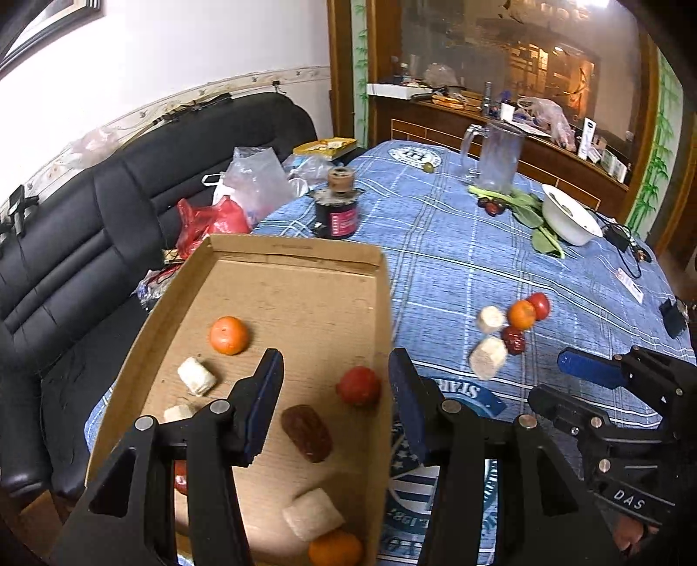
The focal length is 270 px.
Q1. camera to the spot at pixel (x=239, y=313) distance pls
Report lengths in inches.
A1. 9.9 in

Q2. Is the separation between the spot at pixel (x=357, y=237) and the camera under 30 in? Yes or no?
A2. yes

Q3. distance from camera to the spot at pixel (x=188, y=335), in inches?
A3. 9.0 in

Q4. Depth estimate for the spot at pixel (x=550, y=208), please. Report lengths in inches.
A4. 13.5 in

Q5. Quick one: depth of the spot at pixel (x=259, y=397), in inches?
A5. 3.2 in

